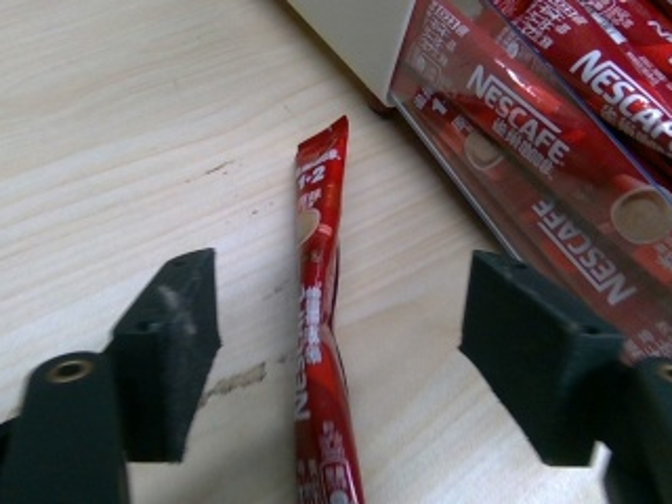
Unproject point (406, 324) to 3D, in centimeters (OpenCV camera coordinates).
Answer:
(2.4, 2.6, 16.3)

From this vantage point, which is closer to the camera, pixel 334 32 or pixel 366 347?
pixel 366 347

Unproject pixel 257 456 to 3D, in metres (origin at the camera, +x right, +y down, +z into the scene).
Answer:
(-0.024, 0.062, 0.135)

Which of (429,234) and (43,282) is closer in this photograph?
(43,282)

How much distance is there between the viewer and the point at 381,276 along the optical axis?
0.171m

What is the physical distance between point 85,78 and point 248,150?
8.4 centimetres

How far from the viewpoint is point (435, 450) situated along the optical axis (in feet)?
0.473

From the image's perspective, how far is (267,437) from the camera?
0.138m

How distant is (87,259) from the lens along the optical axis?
0.512 ft

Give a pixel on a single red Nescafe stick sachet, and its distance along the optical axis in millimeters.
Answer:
[320, 316], 139 millimeters

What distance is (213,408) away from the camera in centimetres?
14.0

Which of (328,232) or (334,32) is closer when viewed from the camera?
(328,232)

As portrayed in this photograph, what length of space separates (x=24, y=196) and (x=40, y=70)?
70mm

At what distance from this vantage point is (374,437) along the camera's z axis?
14.3 centimetres

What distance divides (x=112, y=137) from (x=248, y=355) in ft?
0.360

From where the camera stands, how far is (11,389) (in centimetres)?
13.3

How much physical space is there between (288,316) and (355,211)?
5.2 cm

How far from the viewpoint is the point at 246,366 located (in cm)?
14.7
